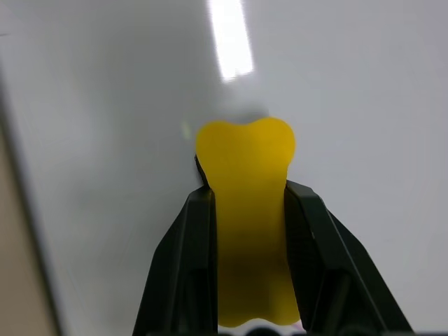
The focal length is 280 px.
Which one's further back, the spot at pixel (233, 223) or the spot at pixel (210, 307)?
the spot at pixel (233, 223)
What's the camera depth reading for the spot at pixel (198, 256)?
approximately 6.3cm
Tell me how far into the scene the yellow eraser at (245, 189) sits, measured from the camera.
approximately 8.7cm
